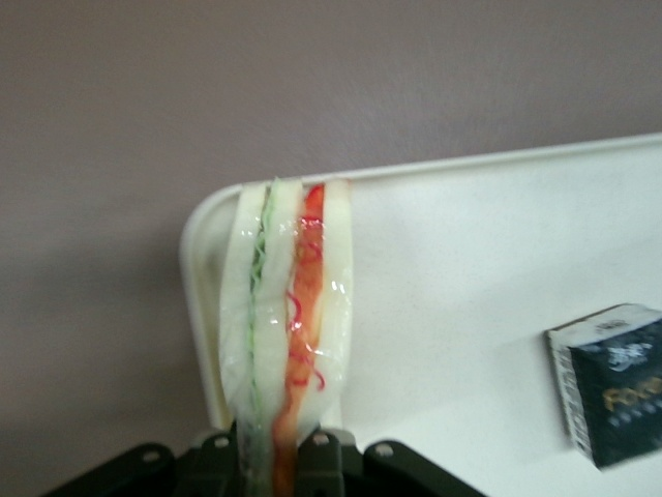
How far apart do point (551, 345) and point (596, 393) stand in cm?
3.1

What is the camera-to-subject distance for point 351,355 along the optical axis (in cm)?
21.9

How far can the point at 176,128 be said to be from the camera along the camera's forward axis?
201 mm

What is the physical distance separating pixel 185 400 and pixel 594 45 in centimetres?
29.3

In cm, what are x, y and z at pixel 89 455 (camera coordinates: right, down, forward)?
(-13.3, 10.9, 21.6)

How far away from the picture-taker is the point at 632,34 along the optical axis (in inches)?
8.53

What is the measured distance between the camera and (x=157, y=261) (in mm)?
208

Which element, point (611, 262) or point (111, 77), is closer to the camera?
point (111, 77)

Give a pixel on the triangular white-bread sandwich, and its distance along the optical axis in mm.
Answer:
(287,342), 125 mm

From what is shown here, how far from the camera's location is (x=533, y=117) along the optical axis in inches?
8.53

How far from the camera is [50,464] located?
21.5 centimetres

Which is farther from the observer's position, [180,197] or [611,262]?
[611,262]

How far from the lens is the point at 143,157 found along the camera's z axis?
201 millimetres

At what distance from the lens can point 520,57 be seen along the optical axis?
0.212 m

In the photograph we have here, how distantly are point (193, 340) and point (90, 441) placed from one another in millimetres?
79

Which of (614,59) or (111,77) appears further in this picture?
(614,59)

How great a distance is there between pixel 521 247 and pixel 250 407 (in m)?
0.172

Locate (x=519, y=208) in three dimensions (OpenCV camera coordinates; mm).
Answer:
(102, -25, 220)
